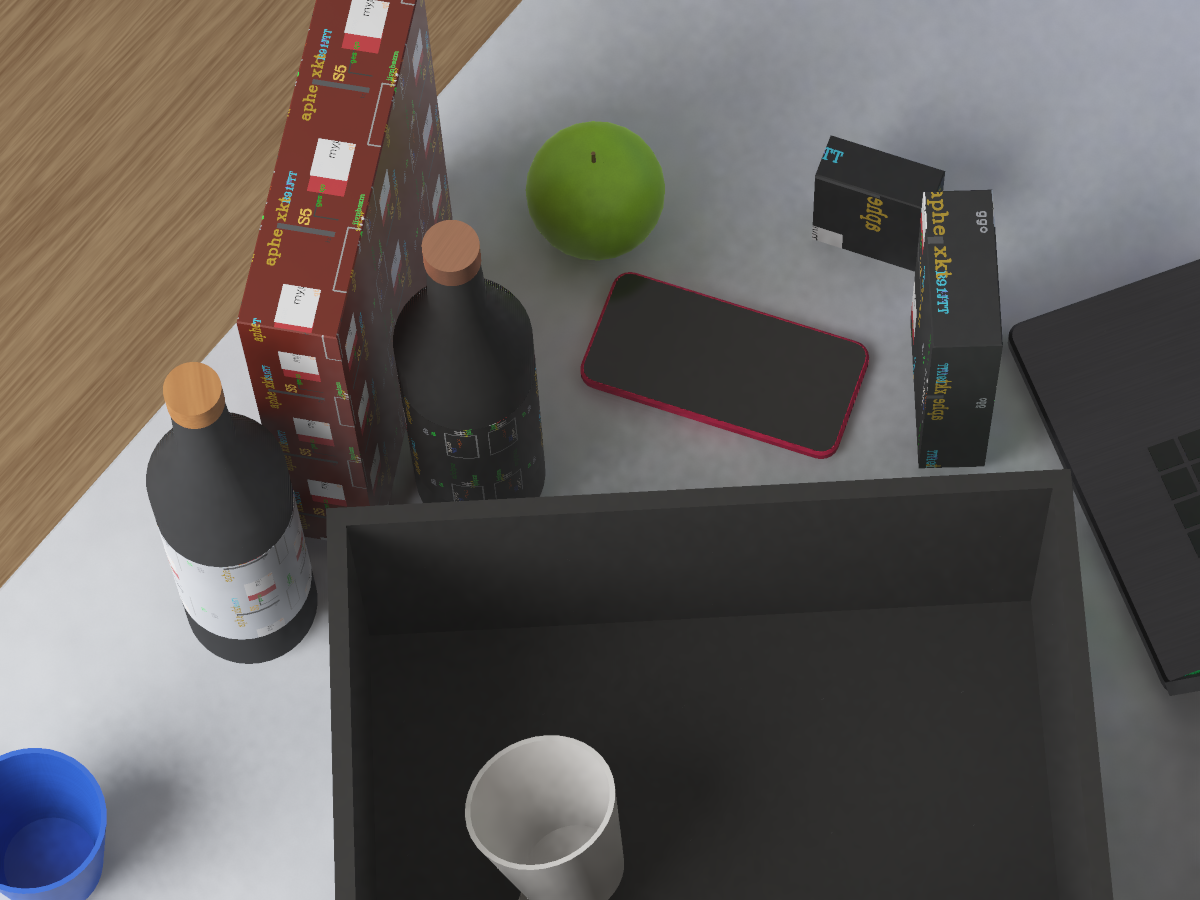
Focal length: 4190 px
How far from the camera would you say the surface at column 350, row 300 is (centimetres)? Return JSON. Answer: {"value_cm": 218}
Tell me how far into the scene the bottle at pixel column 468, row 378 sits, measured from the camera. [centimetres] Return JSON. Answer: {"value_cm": 224}
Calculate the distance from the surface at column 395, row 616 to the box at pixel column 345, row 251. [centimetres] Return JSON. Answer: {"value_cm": 28}
